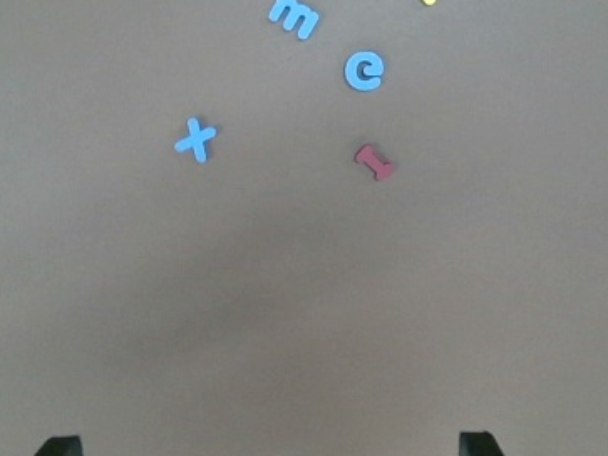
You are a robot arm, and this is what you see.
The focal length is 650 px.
To line up with the gripper, the cross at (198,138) should be shifted sideways, as seen in the image, to the right.
Relative to the gripper, the looped blue letter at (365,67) is on the right.
Looking at the image, the looped blue letter is positioned relative to the cross in this vertical direction: up.
